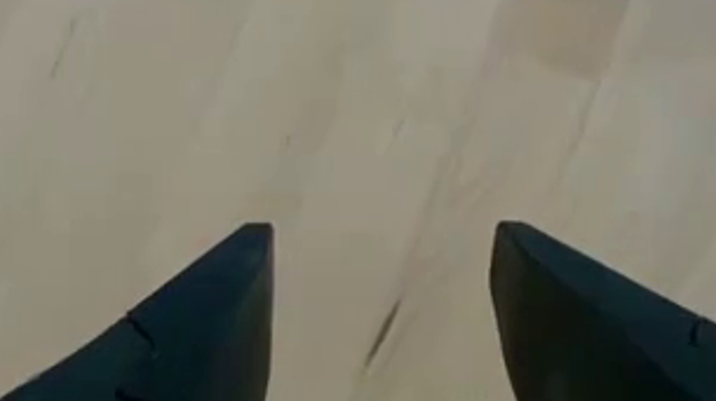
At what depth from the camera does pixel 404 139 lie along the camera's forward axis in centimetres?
30.2

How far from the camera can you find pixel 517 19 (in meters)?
0.308

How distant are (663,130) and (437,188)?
0.303ft

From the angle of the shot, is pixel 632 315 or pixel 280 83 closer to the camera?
pixel 632 315

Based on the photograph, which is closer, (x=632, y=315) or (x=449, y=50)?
(x=632, y=315)

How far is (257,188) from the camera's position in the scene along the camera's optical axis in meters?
0.298

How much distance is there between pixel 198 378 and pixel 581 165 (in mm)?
260

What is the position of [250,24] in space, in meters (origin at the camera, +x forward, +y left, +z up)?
(0.304, 0.044, 0.072)

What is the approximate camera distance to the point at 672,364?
6.9 cm

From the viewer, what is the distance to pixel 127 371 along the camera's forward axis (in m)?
0.065

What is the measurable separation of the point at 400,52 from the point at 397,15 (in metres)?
0.016

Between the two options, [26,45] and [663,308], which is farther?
[26,45]

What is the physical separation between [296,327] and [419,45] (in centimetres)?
12.1

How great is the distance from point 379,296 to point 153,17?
14.4 cm

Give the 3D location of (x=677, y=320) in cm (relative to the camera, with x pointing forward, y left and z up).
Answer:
(8.0, -3.2, -1.2)

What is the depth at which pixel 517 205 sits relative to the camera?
301 mm

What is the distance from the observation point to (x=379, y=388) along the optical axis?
293 mm

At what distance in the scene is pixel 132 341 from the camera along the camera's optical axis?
7.0 centimetres

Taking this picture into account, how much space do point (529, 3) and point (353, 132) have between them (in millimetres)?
90

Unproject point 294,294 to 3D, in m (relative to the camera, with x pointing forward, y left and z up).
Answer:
(0.295, 0.025, -0.035)

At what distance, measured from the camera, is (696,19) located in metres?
0.311
